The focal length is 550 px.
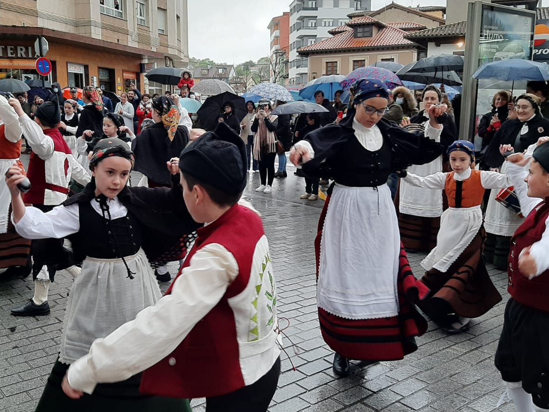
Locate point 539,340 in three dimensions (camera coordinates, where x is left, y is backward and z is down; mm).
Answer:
(-1447, -3127, 738)

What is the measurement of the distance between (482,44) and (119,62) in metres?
24.8

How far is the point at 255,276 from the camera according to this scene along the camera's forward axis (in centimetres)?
218

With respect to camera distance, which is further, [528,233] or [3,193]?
[3,193]

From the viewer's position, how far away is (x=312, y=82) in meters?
17.1

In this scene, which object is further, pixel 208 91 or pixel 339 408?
pixel 208 91

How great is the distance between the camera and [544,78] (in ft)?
30.9

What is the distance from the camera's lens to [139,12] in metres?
33.2

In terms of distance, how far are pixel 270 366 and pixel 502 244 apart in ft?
19.3

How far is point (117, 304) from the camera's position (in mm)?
3157

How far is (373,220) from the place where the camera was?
4.21 m

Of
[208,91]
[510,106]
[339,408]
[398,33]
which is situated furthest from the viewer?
[398,33]

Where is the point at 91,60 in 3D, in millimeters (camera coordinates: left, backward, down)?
(9605, -28494, -7630)

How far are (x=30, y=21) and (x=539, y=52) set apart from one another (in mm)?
21324

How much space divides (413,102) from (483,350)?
489cm

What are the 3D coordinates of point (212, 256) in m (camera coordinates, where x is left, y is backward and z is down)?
(0.23, -2.07, 0.19)

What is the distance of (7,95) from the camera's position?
238 inches

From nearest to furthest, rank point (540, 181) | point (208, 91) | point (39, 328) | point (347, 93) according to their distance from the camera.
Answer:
point (540, 181)
point (39, 328)
point (347, 93)
point (208, 91)

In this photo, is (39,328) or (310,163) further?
(39,328)

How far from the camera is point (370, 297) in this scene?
163 inches

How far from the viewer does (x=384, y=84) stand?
4.29m

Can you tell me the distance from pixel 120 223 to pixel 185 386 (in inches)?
54.8

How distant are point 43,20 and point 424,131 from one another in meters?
25.2
